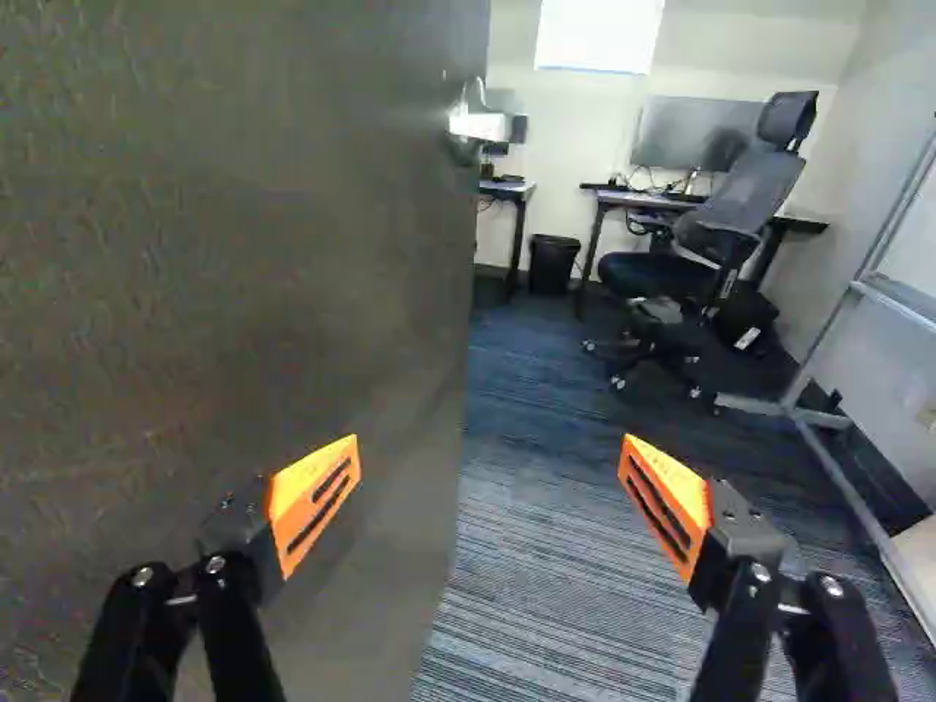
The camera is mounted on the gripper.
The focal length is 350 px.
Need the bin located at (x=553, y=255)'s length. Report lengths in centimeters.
~41.6 cm
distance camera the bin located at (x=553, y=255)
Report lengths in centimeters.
~254.9 cm
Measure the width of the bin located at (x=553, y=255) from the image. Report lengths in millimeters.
~297 mm
